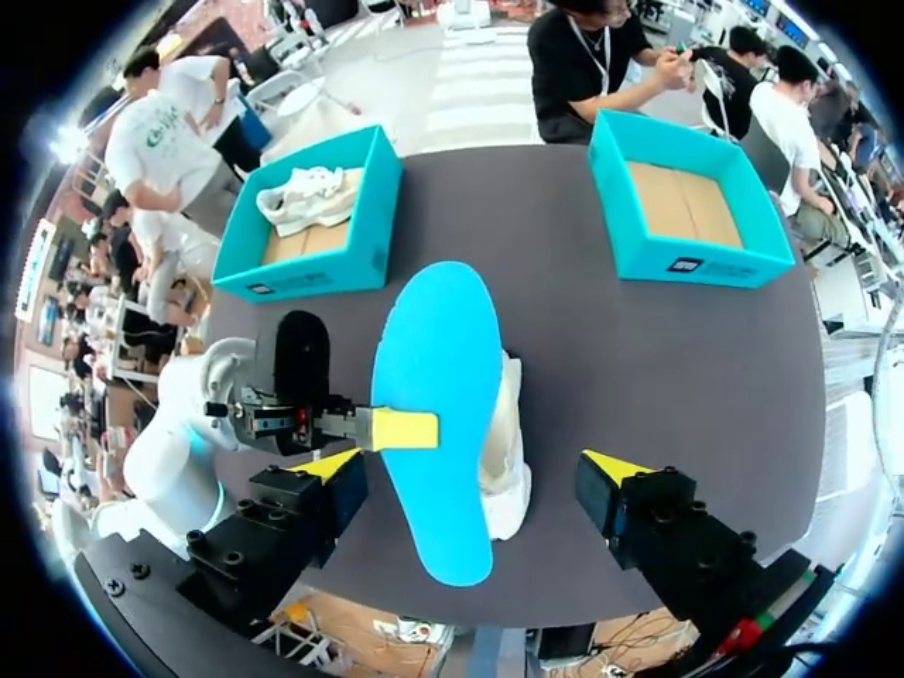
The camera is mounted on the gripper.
<question>Could you tell me the width of the insole (centimeters)?</question>
<answer>8.2</answer>
<question>Quick check: how far is the shoe near (504, 452) from the insole near (439, 410) (centimeters)?</question>
<answer>18.7</answer>
<question>Depth-wise, which is further back, the shoe or the insole?</question>
<answer>shoe</answer>
